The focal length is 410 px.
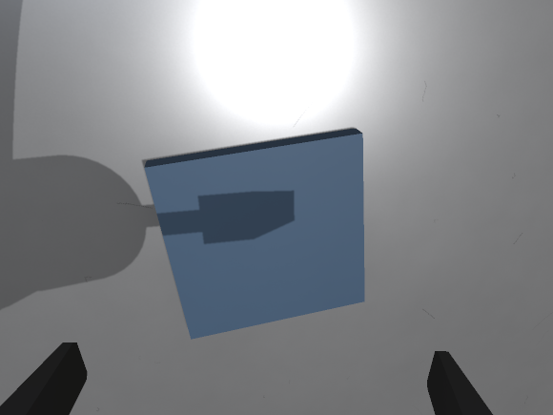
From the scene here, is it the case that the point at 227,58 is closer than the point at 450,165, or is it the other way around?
the point at 227,58

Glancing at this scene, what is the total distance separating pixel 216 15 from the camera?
16.6cm

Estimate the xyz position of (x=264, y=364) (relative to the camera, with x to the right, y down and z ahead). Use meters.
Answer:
(-0.007, 0.096, 0.250)

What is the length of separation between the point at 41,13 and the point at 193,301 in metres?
0.138

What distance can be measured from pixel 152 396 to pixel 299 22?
0.716 feet

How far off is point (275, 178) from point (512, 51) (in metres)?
0.128

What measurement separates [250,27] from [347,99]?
53mm

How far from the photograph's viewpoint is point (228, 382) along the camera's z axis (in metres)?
0.250

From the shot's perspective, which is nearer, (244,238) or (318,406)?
(244,238)

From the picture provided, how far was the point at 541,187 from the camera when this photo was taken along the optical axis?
0.759ft

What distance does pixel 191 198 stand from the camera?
18.6 centimetres

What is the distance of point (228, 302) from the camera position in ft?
0.701

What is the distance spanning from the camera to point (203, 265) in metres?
0.202

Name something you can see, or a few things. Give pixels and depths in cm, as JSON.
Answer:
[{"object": "tile", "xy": [263, 229], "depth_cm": 19.9}]

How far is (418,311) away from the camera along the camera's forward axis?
0.836ft

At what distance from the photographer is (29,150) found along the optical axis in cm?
17.4

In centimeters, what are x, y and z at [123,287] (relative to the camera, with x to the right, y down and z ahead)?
(-7.7, 4.1, 21.0)

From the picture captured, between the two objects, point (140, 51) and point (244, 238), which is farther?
point (244, 238)
